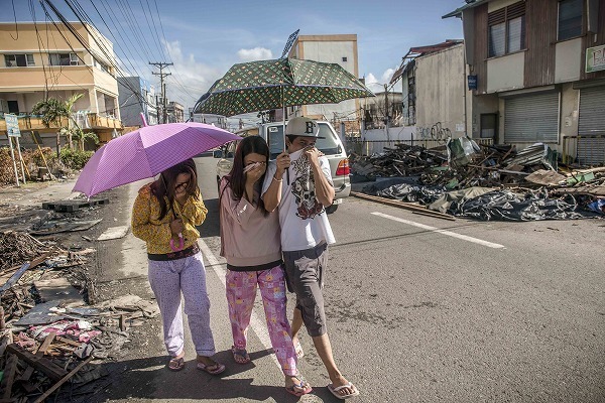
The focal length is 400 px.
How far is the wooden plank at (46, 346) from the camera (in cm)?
335.5
